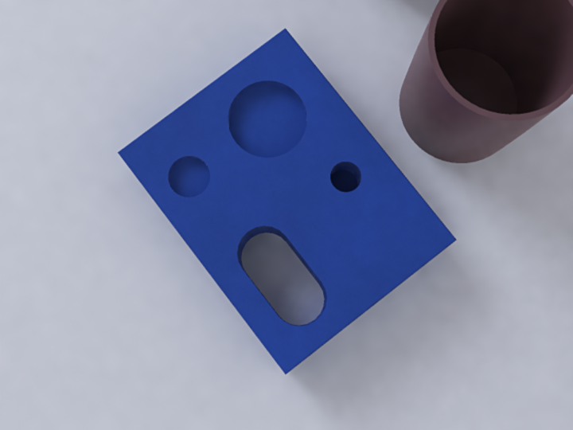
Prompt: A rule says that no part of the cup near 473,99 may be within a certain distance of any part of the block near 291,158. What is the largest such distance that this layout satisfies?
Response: 1.8 cm

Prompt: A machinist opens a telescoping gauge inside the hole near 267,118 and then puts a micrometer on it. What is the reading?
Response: 3.2 cm

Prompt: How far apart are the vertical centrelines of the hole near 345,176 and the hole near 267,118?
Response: 3.9 cm

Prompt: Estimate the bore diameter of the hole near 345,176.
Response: 1.2 cm

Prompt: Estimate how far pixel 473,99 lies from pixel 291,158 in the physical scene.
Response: 8.7 cm

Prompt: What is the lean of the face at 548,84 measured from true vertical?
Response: 1°

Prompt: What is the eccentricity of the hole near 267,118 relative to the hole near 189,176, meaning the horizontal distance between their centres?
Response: 3.9 cm

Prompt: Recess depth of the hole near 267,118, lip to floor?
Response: 0.5 cm

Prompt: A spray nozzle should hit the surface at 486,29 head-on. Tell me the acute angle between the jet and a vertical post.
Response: 89°

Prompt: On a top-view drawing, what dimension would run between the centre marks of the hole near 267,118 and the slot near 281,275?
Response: 6.3 cm

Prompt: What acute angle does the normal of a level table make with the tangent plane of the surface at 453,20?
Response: 1°

